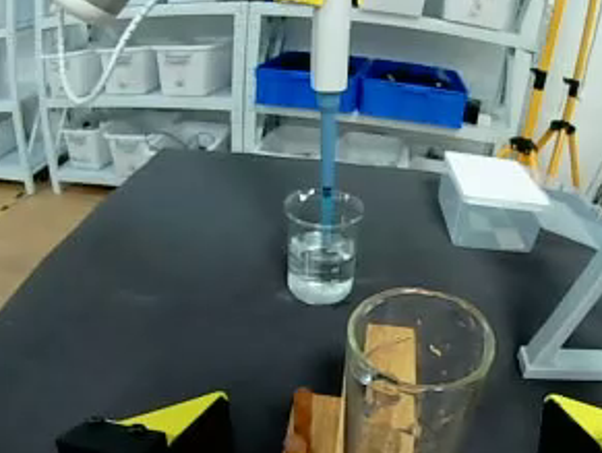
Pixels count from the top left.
Which of the spot at pixel (480, 294) and the spot at pixel (201, 73) is at the greater distance from the camera?
=> The spot at pixel (201, 73)
How far off is the spot at pixel (514, 104) from whoever took this picture? Round it.
=> 1.94 metres
Who's farther from the camera here, the spot at pixel (21, 334) or the spot at pixel (139, 398)?
=> The spot at pixel (21, 334)
The spot at pixel (336, 238): less than 0.77 metres from camera? Write 1 for yes and 0 for no.
=> 1
how far away is the spot at pixel (139, 398) from the spot at pixel (201, 73)
Round it.
=> 1.73 metres
Estimate how far from the lens the spot at pixel (352, 98) is. Round it.
=> 1.67 metres
